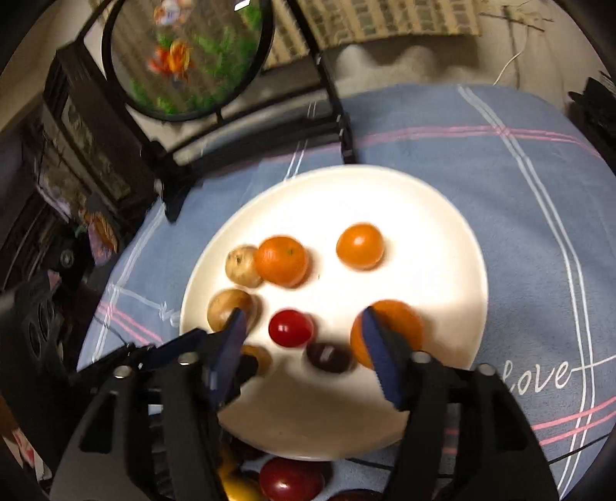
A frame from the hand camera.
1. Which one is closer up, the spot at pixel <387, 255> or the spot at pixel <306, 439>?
The spot at pixel <306, 439>
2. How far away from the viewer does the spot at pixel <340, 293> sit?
About 18.6 cm
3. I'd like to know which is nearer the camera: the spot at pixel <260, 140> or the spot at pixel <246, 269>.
The spot at pixel <246, 269>
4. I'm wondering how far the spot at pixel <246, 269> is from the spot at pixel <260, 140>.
About 22.9 cm
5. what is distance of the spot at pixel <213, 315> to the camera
About 18.4 cm
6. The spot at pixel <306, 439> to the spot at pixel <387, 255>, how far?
About 15.1 cm
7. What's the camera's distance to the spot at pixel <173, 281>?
About 27.4 cm
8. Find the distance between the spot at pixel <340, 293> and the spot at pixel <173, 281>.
About 21.9 cm
